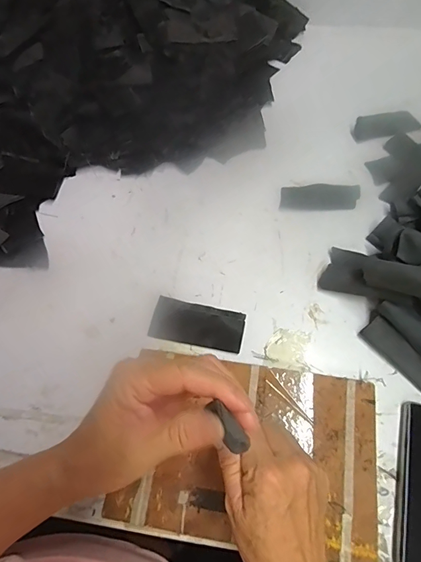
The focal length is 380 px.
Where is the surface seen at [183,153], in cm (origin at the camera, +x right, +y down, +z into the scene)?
(-4.1, -19.7, 59.4)

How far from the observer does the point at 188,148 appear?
593 mm

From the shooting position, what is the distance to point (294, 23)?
0.704m

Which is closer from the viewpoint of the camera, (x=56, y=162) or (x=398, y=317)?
(x=398, y=317)

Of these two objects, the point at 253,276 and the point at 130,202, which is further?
the point at 130,202

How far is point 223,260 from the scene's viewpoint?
0.523 meters

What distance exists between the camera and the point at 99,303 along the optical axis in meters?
0.507

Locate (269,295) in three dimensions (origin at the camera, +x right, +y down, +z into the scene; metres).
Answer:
(0.076, 0.018, 0.498)

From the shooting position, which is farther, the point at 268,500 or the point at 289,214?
the point at 289,214

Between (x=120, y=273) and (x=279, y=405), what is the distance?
0.874ft

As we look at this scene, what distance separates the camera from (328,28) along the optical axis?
0.748m

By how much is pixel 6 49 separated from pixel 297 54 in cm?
50.2

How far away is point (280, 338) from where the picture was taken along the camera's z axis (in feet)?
1.544

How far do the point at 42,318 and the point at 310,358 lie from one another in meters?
0.345

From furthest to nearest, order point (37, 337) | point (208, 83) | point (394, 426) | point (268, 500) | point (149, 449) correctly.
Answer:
point (208, 83)
point (37, 337)
point (394, 426)
point (268, 500)
point (149, 449)

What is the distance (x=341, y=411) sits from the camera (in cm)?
42.0

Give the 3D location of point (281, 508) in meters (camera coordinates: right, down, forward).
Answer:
(0.045, 0.145, 0.246)

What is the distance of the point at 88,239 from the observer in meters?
0.551

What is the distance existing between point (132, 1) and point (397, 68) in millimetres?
486

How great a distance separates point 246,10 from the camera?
657mm

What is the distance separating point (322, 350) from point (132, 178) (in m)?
0.376

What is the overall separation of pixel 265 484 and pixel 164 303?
0.282 meters

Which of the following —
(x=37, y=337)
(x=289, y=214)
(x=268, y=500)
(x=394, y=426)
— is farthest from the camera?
(x=289, y=214)
